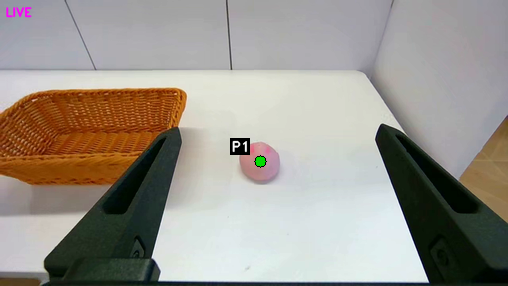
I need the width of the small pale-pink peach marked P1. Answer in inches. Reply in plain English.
Edge to edge, the small pale-pink peach marked P1 spans 2.5 inches.
